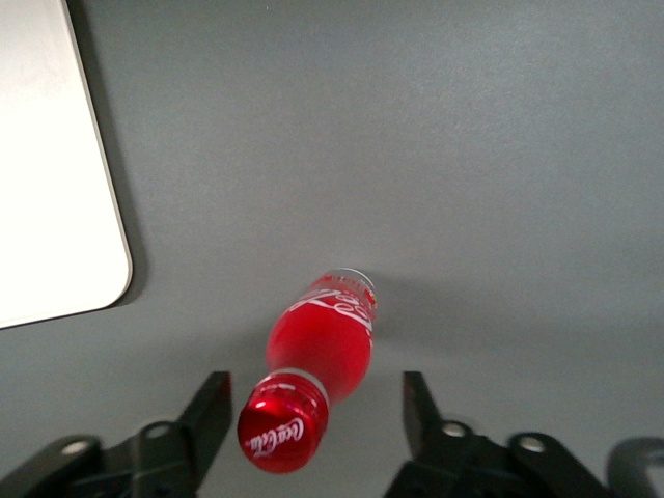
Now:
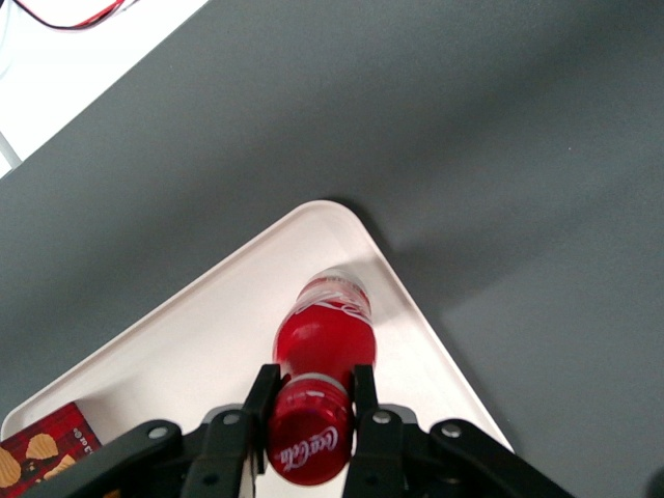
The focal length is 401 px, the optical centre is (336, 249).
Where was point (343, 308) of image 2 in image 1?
moved
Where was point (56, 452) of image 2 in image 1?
out of view
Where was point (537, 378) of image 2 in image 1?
[176, 210]
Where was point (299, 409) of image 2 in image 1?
moved
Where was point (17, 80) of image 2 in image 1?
out of view
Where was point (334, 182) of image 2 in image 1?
out of view
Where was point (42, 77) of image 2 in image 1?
out of view
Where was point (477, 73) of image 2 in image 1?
out of view
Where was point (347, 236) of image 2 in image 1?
[53, 14]
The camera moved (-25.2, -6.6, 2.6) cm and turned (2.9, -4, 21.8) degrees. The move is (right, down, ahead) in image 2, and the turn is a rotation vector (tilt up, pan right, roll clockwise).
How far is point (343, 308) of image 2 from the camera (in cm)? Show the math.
In image 1: it moved, so can't triangulate
Depth by eye ~ 18.8 cm
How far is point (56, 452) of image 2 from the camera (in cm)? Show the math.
In image 1: out of view, so can't triangulate
Depth by eye ~ 31.2 cm
